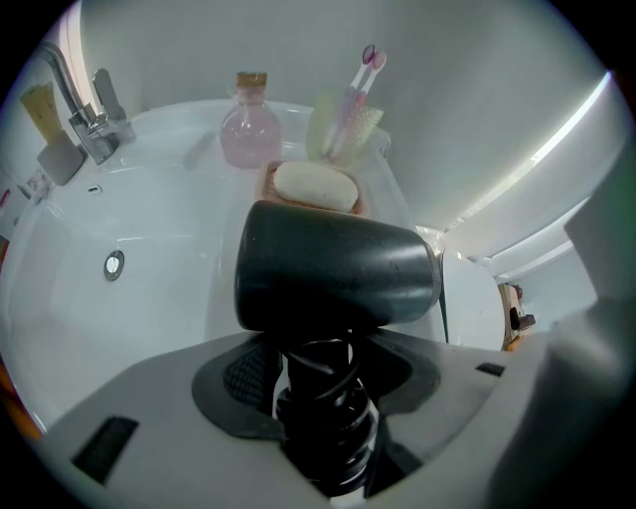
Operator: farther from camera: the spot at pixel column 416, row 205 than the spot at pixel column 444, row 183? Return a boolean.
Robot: true
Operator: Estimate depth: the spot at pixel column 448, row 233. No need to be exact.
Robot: 79 cm
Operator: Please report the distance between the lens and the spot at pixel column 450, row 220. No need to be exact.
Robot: 67 cm
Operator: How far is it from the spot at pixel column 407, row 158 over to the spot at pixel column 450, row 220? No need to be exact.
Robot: 54 cm
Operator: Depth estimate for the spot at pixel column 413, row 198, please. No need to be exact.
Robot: 55 cm
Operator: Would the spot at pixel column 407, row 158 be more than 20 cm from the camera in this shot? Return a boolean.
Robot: true
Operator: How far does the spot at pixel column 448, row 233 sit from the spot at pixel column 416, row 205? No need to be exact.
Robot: 46 cm
